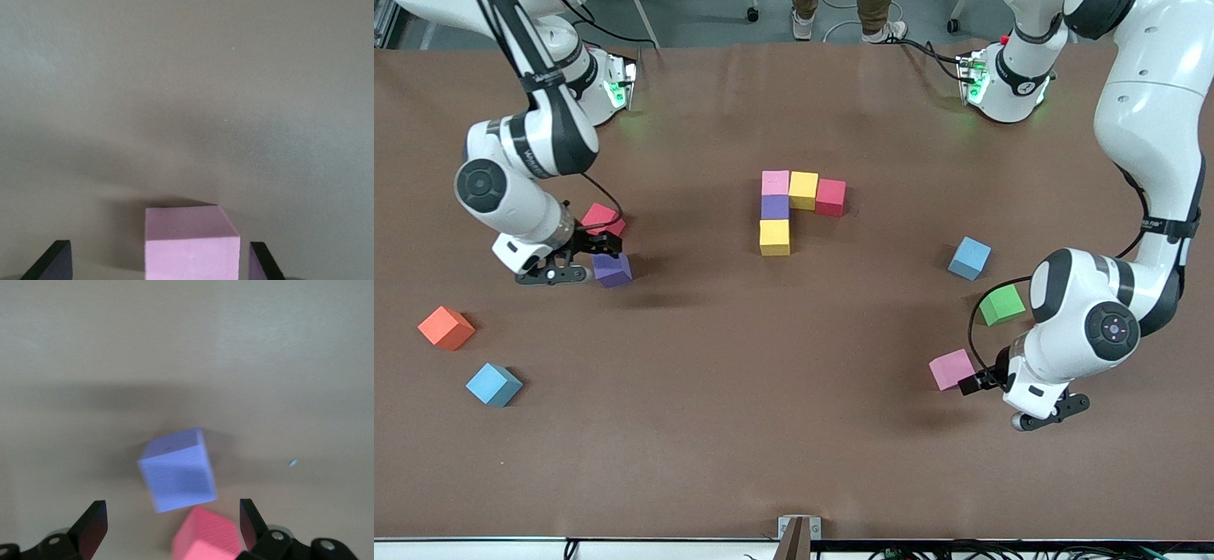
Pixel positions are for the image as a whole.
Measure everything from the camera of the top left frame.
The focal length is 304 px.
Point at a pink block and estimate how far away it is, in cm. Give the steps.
Position in the image: (190, 271)
Edge pixels: (144, 264), (239, 264)
Span in the image = 239 - 144 = 95 px
True span: about 6.2 cm
Distance = focal length * true span / span in the image = 304 * 6.2 / 95 = 19.8 cm
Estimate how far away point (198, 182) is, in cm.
24.9
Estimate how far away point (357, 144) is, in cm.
25.6
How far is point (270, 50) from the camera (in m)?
0.237
